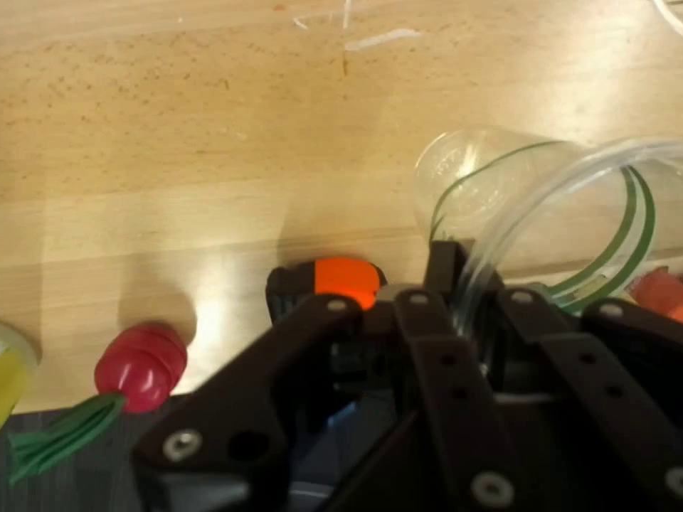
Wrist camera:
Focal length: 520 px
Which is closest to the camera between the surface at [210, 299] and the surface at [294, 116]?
the surface at [294, 116]
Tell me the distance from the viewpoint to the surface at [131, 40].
about 27.0 centimeters
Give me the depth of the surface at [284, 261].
about 32.8 centimeters
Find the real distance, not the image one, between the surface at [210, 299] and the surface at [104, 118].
about 12.2 centimeters
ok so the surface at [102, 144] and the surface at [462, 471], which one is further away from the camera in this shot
the surface at [102, 144]
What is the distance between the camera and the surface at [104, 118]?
about 28.7 centimeters
